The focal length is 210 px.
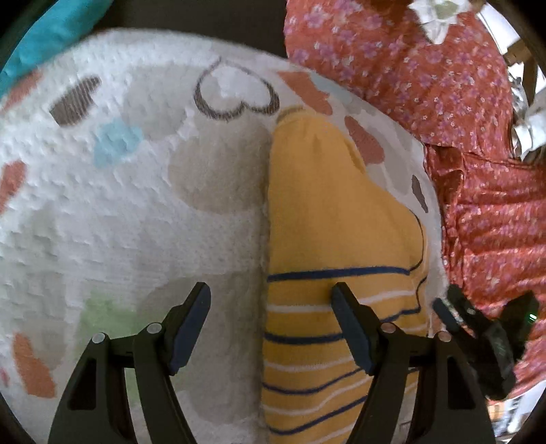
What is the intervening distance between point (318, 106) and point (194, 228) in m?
0.248

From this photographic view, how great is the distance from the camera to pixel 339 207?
0.459 feet

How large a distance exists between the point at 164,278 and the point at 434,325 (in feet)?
1.387

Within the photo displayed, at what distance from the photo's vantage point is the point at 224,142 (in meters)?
0.177

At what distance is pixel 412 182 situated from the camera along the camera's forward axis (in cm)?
33.9

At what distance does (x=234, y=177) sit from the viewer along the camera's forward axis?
17.2cm

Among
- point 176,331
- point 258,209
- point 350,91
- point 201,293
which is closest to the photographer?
point 176,331

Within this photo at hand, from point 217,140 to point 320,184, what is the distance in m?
0.103

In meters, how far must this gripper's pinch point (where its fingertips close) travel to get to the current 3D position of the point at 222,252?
0.044

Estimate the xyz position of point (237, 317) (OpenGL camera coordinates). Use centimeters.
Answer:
(-2.4, -6.1, -14.0)

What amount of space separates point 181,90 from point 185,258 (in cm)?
17.9

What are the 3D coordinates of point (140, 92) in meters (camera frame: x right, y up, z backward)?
(-0.139, 0.148, -0.155)

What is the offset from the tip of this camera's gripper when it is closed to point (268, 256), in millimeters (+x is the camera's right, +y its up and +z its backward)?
(-2, 15, -32)

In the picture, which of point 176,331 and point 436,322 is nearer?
point 176,331

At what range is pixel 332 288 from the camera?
0.118 m

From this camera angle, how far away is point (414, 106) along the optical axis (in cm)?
33.0

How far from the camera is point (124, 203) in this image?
0.129 m

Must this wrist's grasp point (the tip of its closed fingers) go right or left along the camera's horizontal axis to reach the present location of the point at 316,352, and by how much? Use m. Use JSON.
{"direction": "right", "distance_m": 0.028}

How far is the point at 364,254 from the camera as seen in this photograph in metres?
0.137

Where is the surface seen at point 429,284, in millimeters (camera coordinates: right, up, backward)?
(286, -97, -292)

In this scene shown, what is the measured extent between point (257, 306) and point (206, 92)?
0.220 metres

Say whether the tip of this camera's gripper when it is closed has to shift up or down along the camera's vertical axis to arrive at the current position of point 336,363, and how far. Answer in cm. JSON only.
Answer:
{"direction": "down", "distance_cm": 5.0}

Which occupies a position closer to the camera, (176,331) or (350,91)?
(176,331)

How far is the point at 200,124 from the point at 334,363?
0.728ft

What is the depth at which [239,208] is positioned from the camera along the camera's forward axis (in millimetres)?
165

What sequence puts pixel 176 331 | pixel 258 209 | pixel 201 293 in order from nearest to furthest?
pixel 176 331 → pixel 201 293 → pixel 258 209

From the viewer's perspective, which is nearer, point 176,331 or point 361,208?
point 176,331
